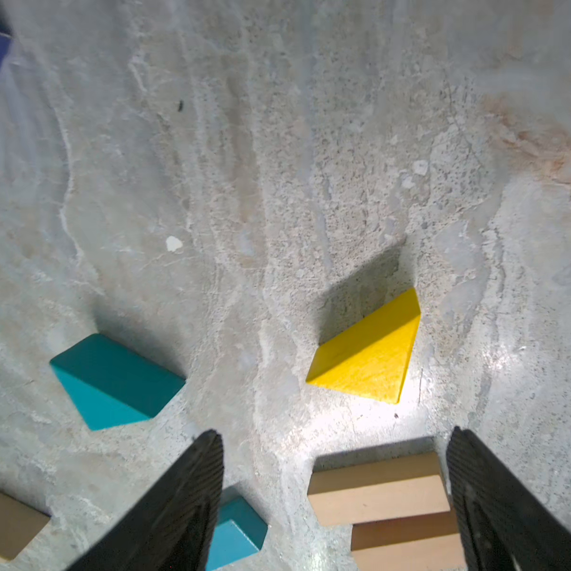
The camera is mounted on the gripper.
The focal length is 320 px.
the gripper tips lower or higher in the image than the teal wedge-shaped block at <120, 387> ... lower
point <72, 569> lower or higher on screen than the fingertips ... lower
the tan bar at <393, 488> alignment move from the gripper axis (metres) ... right 0.032 / down 0.084
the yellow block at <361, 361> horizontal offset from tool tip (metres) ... right 0.011
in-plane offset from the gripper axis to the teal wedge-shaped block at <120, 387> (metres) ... left 0.109 / down 0.029
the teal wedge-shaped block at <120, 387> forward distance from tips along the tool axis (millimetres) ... 59
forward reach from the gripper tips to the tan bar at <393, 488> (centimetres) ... 4.7
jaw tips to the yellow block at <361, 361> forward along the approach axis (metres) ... 0.042
